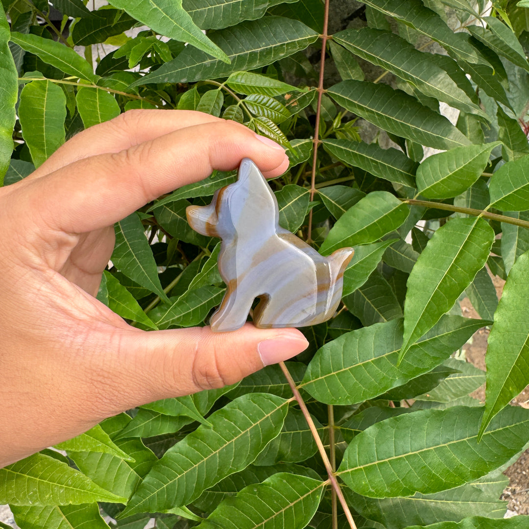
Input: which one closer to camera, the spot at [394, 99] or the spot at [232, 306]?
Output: the spot at [232, 306]
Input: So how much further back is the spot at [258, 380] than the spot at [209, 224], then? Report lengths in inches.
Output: approx. 2.6 inches
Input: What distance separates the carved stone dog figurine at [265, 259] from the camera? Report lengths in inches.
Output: approx. 10.0 inches
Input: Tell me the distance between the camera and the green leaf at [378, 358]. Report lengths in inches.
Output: approx. 11.0 inches
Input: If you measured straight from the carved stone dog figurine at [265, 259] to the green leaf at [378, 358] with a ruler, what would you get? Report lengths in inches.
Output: approx. 2.4 inches
